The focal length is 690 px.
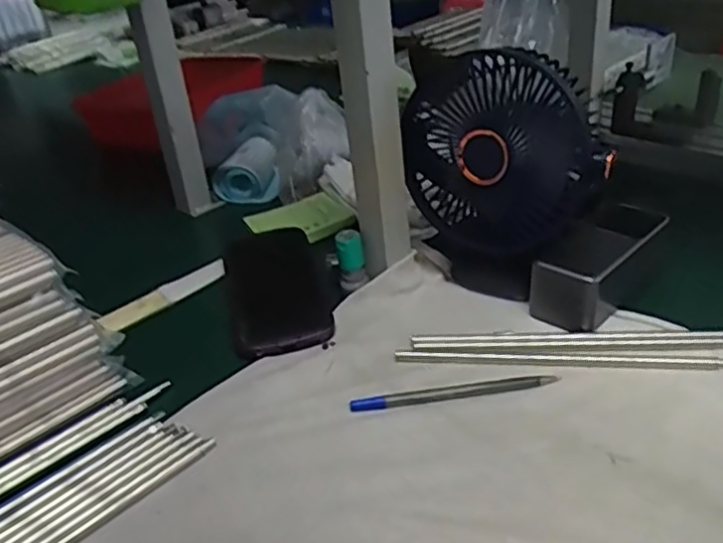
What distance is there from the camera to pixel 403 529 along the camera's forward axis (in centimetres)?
38.4

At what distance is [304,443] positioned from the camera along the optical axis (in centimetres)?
44.6

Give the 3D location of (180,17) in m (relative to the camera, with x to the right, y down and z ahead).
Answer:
(-0.497, -0.695, 1.891)

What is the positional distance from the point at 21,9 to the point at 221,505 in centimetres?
207.6

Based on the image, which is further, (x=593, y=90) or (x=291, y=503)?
(x=593, y=90)

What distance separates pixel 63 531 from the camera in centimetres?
40.4

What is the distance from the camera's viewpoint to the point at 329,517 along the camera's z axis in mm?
396

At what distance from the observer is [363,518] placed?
15.50 inches

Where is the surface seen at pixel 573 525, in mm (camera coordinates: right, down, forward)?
(114, 136, 371)

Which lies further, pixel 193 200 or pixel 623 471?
pixel 193 200

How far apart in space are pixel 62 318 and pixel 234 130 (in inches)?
17.54

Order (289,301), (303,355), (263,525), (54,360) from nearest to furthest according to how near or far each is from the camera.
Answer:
(263,525) → (54,360) → (303,355) → (289,301)

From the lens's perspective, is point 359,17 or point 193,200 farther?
point 193,200

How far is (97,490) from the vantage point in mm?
427

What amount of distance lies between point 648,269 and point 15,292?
0.485 m

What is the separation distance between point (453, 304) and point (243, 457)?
21.3 cm

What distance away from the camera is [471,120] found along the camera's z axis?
0.504 metres

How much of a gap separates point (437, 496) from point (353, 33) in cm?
31.2

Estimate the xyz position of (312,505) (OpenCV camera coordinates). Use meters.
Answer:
(-0.029, 0.137, 0.404)

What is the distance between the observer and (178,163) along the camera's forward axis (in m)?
0.744

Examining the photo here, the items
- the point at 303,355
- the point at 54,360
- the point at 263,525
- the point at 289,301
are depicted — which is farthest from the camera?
the point at 289,301

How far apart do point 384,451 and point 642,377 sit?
18.3cm

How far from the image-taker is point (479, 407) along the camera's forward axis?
463mm
